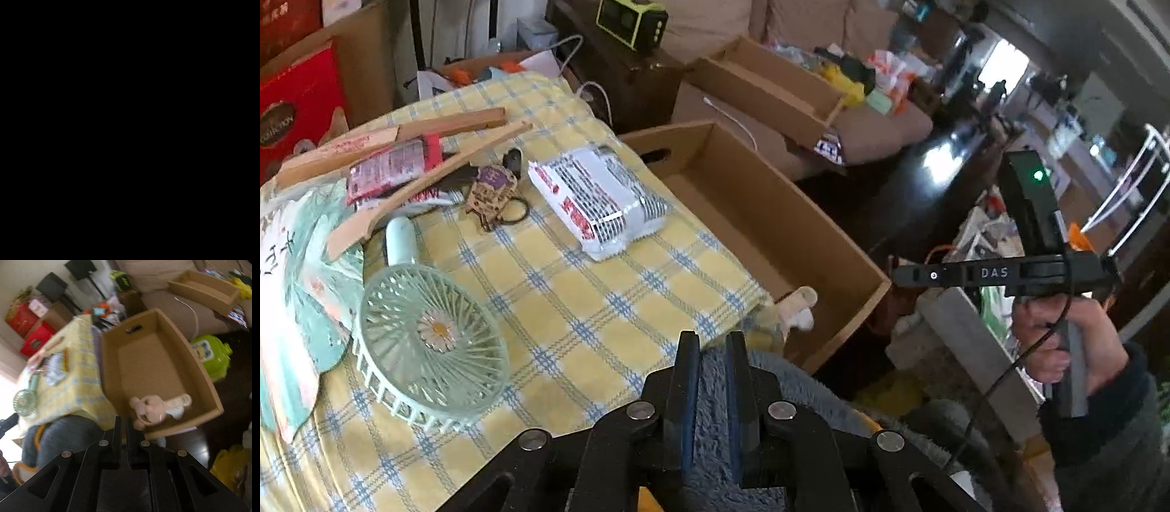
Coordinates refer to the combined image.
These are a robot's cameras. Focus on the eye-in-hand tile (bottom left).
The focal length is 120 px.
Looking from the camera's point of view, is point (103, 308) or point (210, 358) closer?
point (210, 358)

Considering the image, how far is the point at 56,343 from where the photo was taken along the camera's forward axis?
1.219ft

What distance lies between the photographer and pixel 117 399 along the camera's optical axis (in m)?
0.34

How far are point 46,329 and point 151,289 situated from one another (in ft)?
2.49

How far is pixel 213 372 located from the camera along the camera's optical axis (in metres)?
0.42

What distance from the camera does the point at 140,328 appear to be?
433 millimetres

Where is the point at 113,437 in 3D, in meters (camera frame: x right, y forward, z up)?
(-0.009, 0.087, -0.040)

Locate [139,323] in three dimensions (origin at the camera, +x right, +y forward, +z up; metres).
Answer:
(0.053, 0.410, 0.237)

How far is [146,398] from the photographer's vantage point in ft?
1.13

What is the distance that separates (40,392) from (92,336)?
0.24 meters

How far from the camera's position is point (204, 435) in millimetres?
552

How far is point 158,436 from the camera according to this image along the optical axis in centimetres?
21.0

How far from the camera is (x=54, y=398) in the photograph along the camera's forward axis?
0.805ft

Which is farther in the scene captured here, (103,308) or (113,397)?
(103,308)

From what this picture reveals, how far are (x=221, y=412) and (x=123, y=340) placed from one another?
0.43 meters

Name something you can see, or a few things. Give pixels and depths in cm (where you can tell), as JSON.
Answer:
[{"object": "floor", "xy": [241, 357]}, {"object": "cardboard box", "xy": [198, 364], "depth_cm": 23.3}, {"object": "pink plush toy", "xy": [147, 409], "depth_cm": 31.4}]

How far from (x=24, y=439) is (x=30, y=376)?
0.737ft

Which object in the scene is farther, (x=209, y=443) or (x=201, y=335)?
(x=209, y=443)
